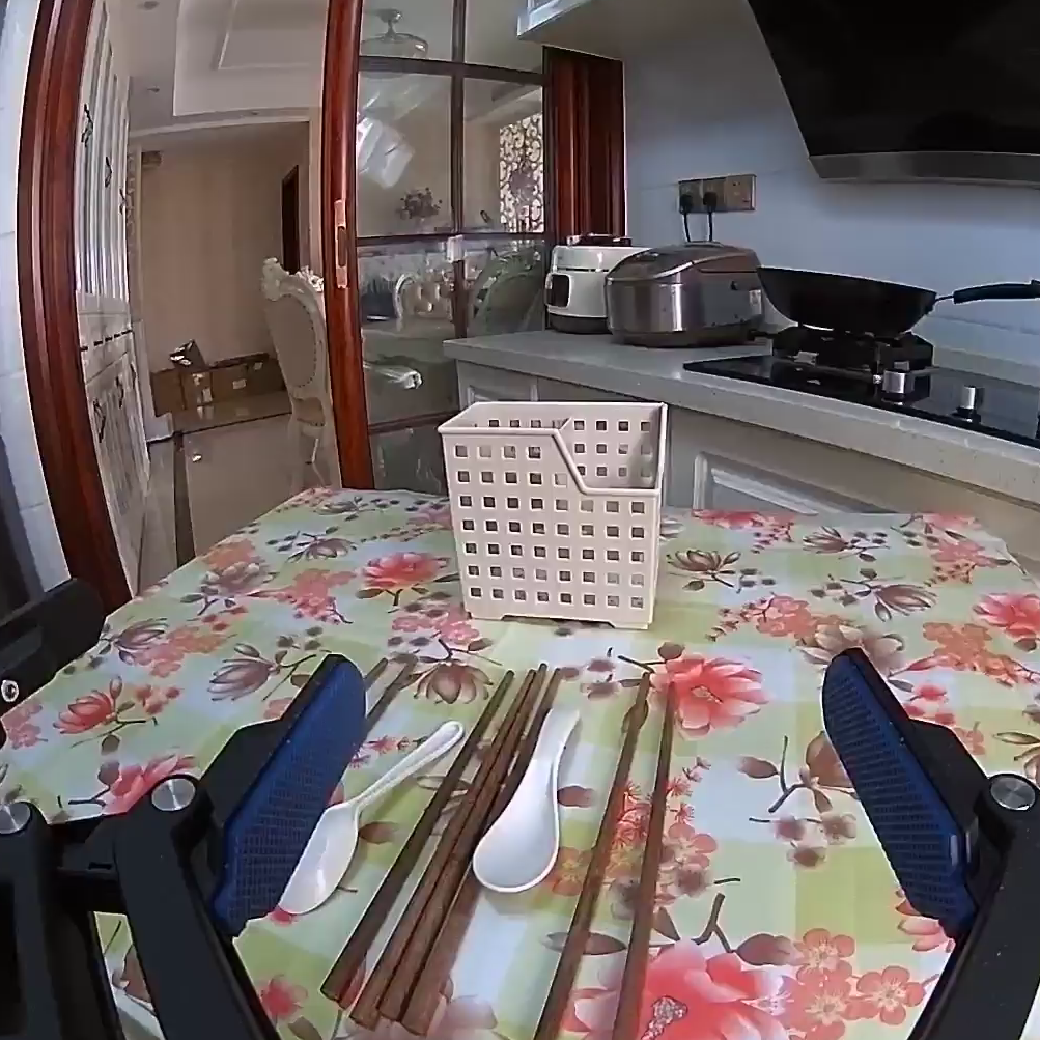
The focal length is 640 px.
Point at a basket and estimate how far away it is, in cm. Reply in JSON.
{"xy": [553, 488], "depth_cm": 42.7}
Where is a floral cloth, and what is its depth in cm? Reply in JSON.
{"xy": [795, 966], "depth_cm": 20.1}
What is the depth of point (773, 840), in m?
0.27
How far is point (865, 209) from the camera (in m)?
1.19
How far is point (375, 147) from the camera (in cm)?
143.6
